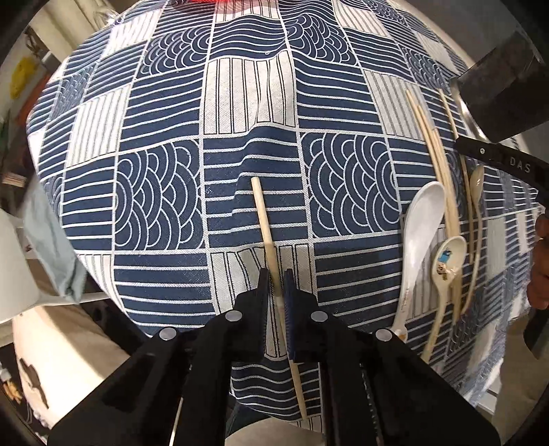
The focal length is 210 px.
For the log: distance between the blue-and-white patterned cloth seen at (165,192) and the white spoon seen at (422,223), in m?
It's about 0.177 m.

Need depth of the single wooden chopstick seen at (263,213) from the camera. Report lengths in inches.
Its depth is about 5.1 in.

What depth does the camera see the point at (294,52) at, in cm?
Maybe 13.9 cm.

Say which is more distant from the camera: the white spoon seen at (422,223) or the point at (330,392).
The white spoon seen at (422,223) is more distant.

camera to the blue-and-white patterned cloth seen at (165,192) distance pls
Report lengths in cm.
Its depth is about 12.6 cm.

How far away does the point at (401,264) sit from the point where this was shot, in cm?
13.7 cm.

